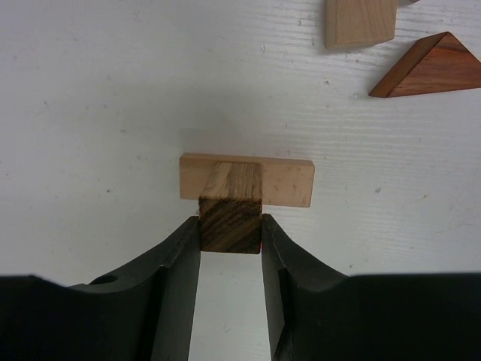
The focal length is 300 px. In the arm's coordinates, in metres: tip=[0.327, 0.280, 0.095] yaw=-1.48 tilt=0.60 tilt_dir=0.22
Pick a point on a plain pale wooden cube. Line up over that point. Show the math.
Plain pale wooden cube: at (356, 22)
Where the gripper would land: (231, 221)
Offset right in the picture ≈ 0.060 m
Offset up in the picture ≈ 0.093 m
Picture right, in the arm's axes = (cos(yaw), sin(yaw)) = (cos(-1.48), sin(-1.48)) = (0.091, -0.996)
Picture up, in the arm's axes = (-sin(yaw), cos(yaw)) = (0.996, 0.091)
Move = offset right × picture right + offset up × picture up = 0.060 × (0.091, -0.996) + 0.093 × (0.996, 0.091) = (0.098, -0.051) m
New position = tip + move = (0.327, 0.280) + (0.098, -0.051) = (0.425, 0.229) m
Distance to move = √(0.098² + (-0.051)²) = 0.110 m
Lined up to begin with (within 0.02 m)? 0.110 ≥ 0.02, so no
